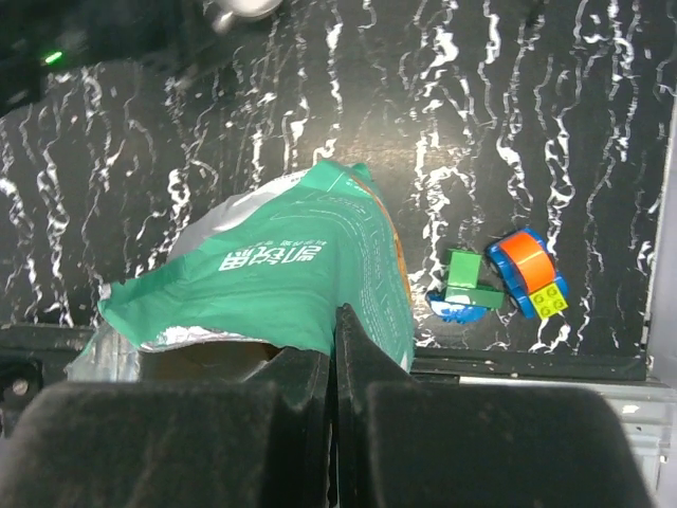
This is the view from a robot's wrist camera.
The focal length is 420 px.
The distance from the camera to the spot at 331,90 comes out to 474 mm.
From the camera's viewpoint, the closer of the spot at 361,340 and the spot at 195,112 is the spot at 361,340.
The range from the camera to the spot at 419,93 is 470 mm.
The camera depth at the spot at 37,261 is 518 mm.
